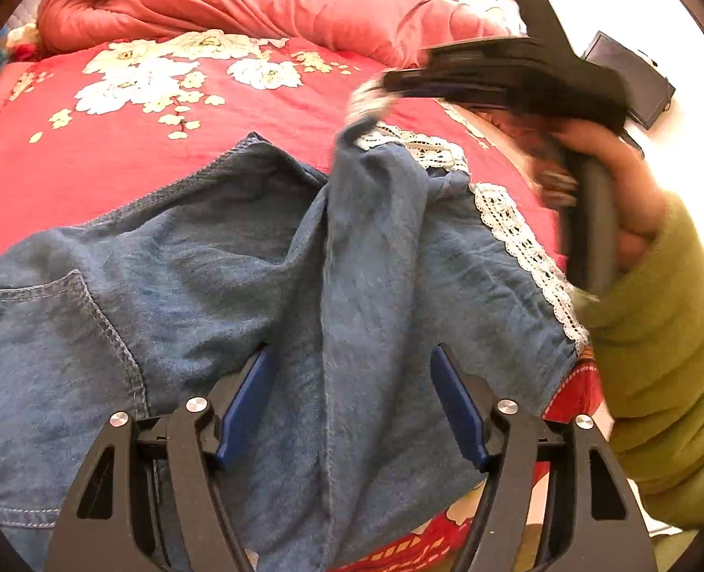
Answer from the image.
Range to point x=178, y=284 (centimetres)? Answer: 10.8 centimetres
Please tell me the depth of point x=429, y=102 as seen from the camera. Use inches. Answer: 16.3 inches
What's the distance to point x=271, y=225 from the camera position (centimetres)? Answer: 14.7 centimetres
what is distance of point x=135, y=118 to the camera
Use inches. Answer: 6.6 inches
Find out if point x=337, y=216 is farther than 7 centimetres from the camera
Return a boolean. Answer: true
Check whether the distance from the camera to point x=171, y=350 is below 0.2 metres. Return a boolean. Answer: true
